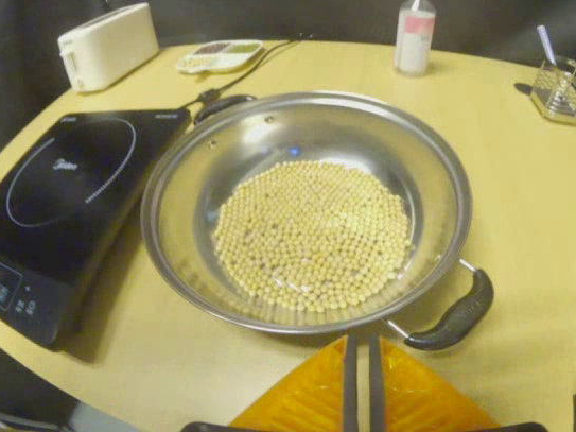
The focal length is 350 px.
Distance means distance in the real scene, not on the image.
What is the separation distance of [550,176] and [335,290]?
31.9 cm

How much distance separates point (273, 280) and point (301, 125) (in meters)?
0.200

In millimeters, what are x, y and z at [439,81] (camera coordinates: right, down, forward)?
(260, -276, 517)

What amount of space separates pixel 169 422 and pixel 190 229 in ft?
0.618

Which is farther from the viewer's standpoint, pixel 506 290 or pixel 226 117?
pixel 226 117

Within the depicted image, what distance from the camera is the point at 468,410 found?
7.8 centimetres

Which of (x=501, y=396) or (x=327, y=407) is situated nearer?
(x=327, y=407)

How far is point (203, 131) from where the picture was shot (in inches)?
13.14

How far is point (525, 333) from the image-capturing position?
0.213 meters

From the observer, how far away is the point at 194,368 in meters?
0.239

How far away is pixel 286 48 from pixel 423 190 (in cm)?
55.8

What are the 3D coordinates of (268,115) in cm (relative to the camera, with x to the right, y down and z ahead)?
(-2.5, -12.5, 36.2)

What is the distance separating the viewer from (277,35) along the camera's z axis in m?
0.707

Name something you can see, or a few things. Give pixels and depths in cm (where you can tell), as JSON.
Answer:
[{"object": "straw", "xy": [546, 45], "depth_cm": 38.4}, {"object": "black induction cooktop", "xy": [56, 200]}, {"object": "small divided dish", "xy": [219, 56], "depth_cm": 62.2}, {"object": "small bottle", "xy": [414, 30], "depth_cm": 46.3}, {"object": "wide steel pot", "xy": [307, 210], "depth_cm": 33.0}, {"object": "white toaster", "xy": [109, 46], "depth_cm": 55.4}]

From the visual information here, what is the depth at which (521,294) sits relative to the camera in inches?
9.39

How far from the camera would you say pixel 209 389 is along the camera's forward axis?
0.227m

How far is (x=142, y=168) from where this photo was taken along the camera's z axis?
349 millimetres

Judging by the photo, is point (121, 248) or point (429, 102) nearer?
point (121, 248)
